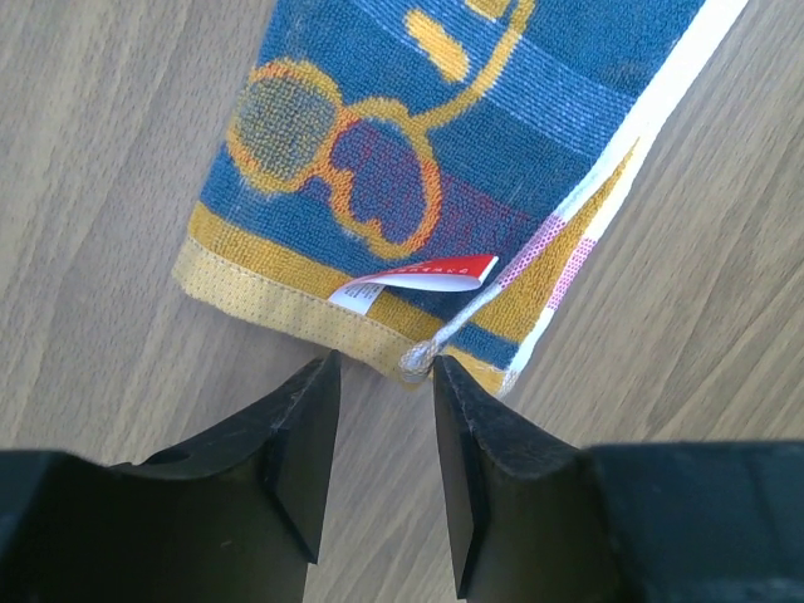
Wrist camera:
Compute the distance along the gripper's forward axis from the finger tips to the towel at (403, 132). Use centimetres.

6.3

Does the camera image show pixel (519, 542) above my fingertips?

no

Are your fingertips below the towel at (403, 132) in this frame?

yes

